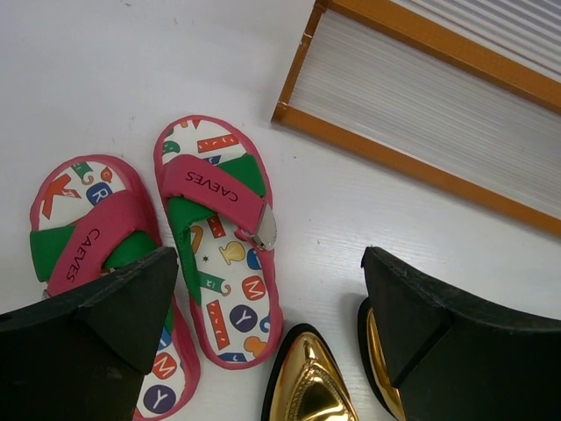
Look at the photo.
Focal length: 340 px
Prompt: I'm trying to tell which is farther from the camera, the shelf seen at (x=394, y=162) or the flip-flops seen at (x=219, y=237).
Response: the shelf

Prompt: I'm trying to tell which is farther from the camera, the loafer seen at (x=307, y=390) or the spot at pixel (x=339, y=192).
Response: the spot at pixel (x=339, y=192)

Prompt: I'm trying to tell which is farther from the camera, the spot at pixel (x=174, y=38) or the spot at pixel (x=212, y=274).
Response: the spot at pixel (x=174, y=38)

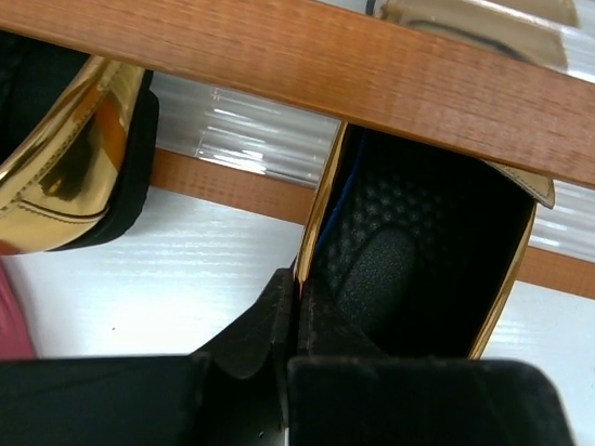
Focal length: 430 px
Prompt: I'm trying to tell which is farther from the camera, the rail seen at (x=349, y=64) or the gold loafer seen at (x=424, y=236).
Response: the gold loafer

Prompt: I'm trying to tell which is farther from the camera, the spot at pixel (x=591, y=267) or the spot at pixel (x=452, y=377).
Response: the spot at pixel (x=591, y=267)

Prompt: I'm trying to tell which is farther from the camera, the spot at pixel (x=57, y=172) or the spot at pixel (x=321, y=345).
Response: the spot at pixel (x=57, y=172)

